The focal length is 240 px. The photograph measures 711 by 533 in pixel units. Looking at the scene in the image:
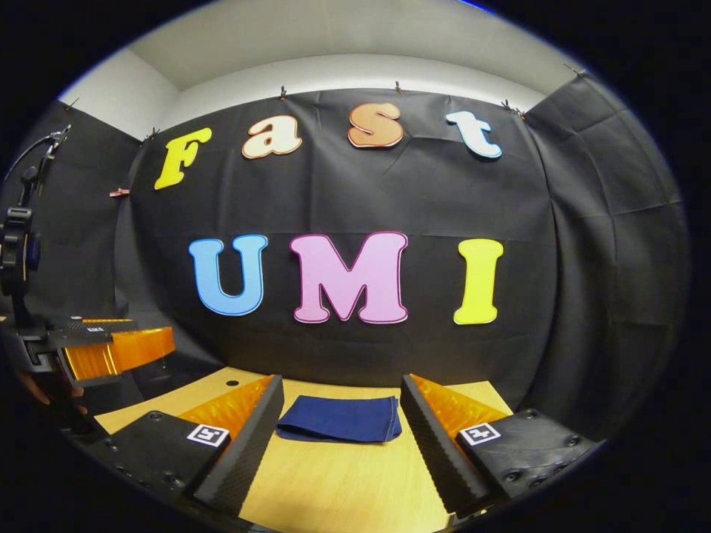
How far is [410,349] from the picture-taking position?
62.4 cm

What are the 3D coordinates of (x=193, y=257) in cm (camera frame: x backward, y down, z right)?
(-66.6, -3.7, -54.4)

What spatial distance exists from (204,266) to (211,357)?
0.40 meters

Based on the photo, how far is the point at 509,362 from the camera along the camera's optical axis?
0.59m

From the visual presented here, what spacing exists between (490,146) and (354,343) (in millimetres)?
791

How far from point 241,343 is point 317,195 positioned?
581mm

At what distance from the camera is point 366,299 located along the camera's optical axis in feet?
2.03

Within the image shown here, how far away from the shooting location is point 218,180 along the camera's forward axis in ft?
2.08

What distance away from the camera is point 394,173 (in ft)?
1.92

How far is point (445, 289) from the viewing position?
23.61 inches

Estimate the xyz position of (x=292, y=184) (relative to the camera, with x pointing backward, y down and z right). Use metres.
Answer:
(-0.613, -0.263, -0.172)

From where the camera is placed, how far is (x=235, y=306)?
2.183ft

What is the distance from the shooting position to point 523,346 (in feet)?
1.88

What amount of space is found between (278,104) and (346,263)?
2.172 ft
